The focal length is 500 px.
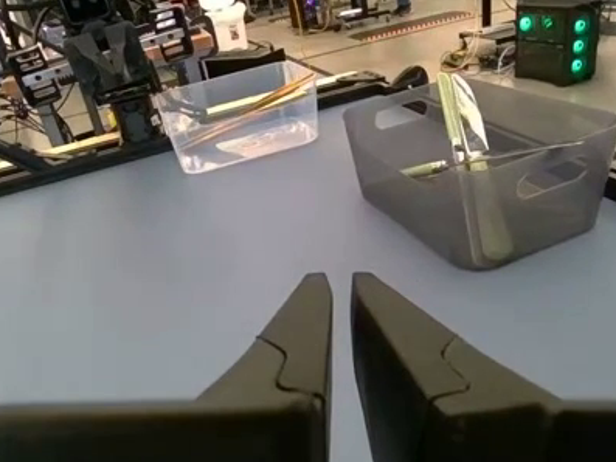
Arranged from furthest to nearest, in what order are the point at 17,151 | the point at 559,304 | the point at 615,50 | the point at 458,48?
the point at 458,48, the point at 615,50, the point at 17,151, the point at 559,304

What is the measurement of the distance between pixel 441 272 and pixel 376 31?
4859mm

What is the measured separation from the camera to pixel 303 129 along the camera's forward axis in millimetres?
616

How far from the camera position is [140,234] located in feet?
1.637

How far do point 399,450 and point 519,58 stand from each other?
377.1 centimetres

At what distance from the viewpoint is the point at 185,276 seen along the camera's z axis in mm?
418

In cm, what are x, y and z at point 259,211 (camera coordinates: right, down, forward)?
(-4.8, -2.0, 49.9)

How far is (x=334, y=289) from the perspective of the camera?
0.371 m

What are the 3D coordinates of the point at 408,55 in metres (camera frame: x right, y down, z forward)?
(0.802, -1.410, 4.005)

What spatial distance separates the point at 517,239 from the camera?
1.164 feet

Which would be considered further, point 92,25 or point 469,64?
point 469,64

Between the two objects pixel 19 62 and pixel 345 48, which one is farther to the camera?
pixel 345 48

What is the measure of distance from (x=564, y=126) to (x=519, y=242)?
0.384 ft

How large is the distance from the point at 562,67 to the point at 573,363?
335.2 cm

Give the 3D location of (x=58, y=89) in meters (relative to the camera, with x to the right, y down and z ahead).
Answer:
(-0.266, -0.151, 0.519)

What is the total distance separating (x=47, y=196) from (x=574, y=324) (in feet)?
1.996

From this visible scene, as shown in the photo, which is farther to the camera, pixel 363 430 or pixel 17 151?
pixel 17 151

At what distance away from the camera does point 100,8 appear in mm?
499

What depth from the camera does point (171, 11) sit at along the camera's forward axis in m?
0.562

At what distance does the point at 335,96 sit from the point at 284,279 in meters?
0.439

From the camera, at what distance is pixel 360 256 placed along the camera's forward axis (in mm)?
404

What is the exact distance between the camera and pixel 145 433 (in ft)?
0.116

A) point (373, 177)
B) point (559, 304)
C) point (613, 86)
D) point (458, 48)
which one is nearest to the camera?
point (559, 304)
